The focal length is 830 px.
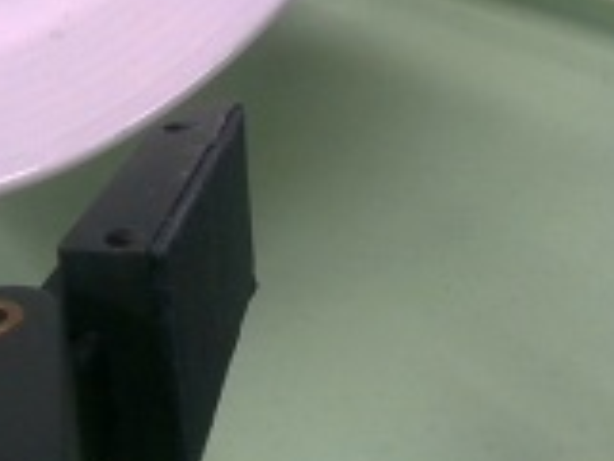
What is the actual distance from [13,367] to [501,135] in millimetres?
155

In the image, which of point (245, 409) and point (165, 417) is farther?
point (245, 409)

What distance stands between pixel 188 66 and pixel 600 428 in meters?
0.102

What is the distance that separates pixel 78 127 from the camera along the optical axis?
0.533 ft

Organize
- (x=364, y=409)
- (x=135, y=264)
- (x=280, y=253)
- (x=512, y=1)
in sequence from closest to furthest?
(x=135, y=264)
(x=364, y=409)
(x=280, y=253)
(x=512, y=1)

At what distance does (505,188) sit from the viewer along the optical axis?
7.52 inches

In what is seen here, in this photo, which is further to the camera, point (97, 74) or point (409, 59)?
point (409, 59)

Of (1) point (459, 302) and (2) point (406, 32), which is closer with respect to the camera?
(1) point (459, 302)

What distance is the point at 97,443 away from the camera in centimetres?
8.1

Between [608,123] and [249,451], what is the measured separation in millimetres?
112

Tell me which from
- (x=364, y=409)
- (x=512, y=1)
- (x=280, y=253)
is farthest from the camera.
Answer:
(x=512, y=1)

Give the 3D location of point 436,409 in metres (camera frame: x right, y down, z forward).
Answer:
(0.026, 0.035, 0.161)

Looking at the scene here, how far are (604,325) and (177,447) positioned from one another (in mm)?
106

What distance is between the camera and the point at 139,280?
77 millimetres

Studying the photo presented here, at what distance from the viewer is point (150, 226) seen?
3.17 inches

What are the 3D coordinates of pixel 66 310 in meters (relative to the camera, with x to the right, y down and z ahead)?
(-0.022, 0.007, 0.079)

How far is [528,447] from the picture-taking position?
0.492ft

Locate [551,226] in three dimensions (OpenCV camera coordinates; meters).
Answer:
(0.055, -0.001, 0.180)

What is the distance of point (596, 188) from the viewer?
183 mm

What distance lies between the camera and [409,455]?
157 millimetres

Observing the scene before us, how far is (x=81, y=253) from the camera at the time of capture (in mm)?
78

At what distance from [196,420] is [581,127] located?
0.465 ft

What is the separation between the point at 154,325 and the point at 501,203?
4.96 inches
